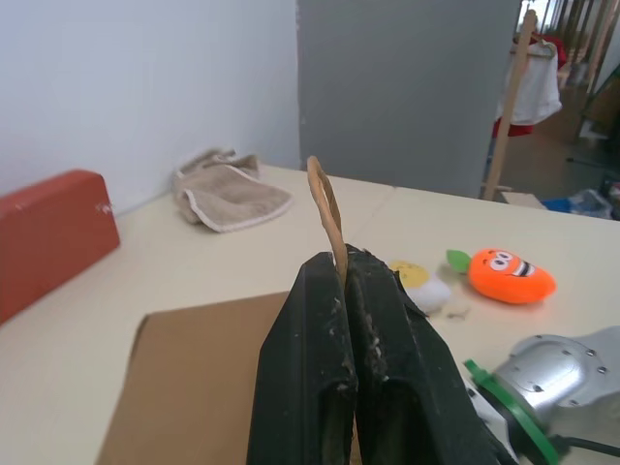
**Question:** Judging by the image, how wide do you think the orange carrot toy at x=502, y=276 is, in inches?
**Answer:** Close to 2.1 in.

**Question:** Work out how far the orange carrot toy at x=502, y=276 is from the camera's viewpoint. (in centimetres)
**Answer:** 40.5 cm, roughly.

